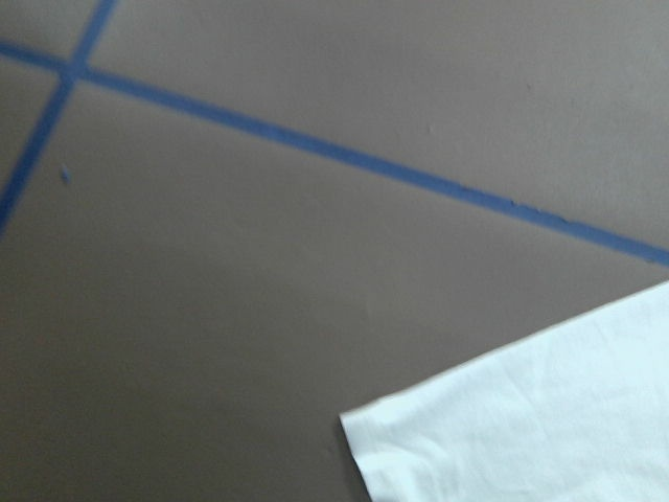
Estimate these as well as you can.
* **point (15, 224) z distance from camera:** 26 centimetres.
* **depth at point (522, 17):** 31 centimetres.
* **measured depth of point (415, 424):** 25 centimetres.
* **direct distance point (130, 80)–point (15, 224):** 10 centimetres.
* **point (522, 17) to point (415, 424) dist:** 26 centimetres.
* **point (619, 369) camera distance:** 27 centimetres.
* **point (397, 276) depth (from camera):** 27 centimetres.
